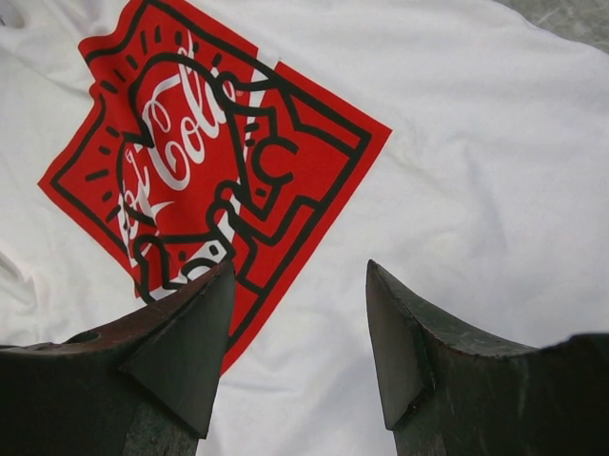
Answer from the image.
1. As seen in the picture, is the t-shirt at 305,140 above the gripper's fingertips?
yes
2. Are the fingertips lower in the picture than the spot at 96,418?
no
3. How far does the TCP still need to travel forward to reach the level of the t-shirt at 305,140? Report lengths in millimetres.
156 mm
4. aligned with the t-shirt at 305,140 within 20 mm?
no
